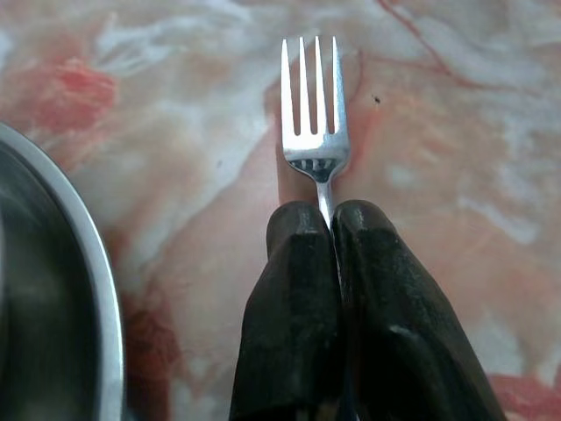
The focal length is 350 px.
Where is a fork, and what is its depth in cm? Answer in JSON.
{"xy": [318, 153], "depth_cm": 12.2}
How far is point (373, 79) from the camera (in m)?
0.17
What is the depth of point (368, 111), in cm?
16.0
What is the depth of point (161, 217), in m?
0.13
